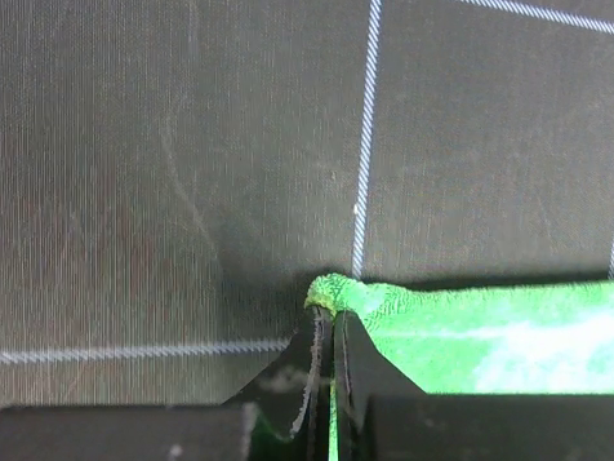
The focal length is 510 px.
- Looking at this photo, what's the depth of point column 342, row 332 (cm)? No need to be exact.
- 12cm
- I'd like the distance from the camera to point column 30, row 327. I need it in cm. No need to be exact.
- 13cm
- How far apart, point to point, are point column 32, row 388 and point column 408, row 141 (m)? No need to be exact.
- 0.13m
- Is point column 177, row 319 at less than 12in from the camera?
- yes
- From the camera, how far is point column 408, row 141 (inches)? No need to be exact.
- 6in
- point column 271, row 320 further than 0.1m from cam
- yes
